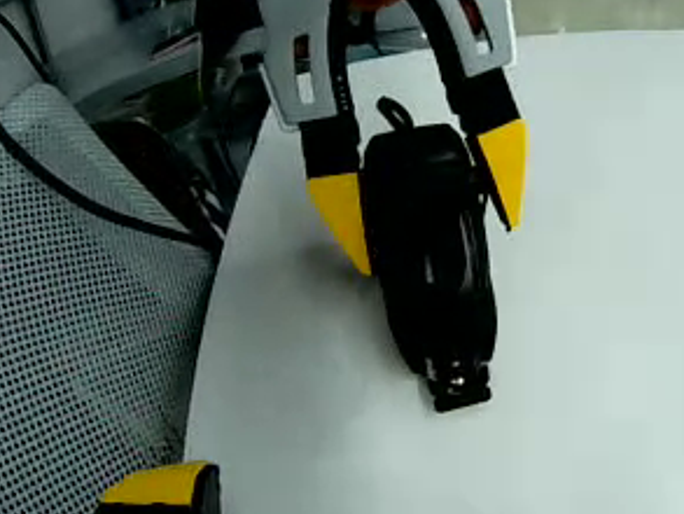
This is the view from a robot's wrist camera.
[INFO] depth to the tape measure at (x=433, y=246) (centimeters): 17.6
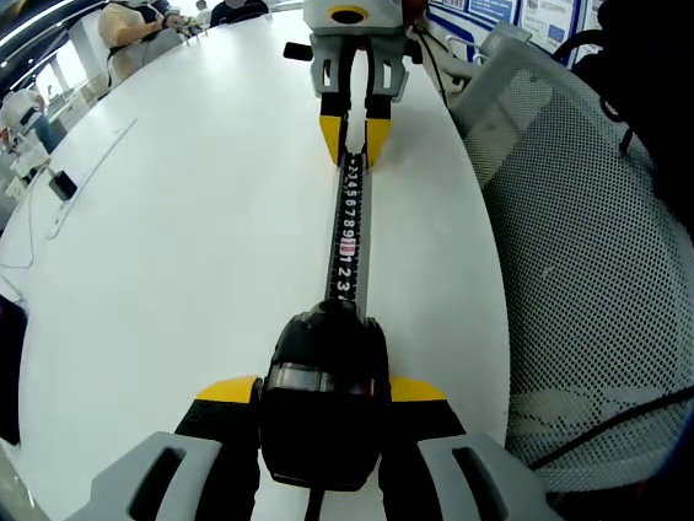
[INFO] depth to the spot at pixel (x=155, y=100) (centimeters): 39.9
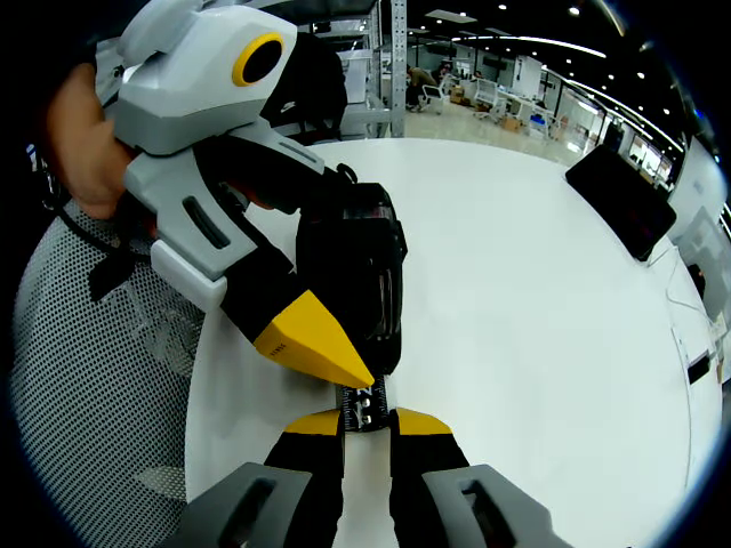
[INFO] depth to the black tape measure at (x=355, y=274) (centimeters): 10.6
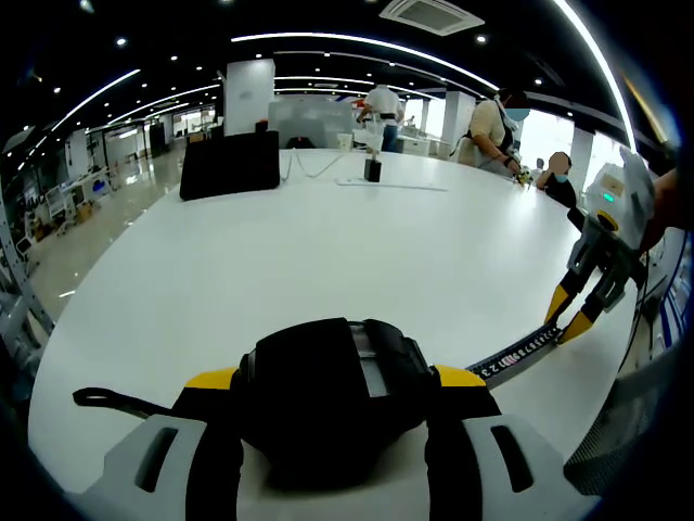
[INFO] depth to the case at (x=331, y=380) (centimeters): 6.5
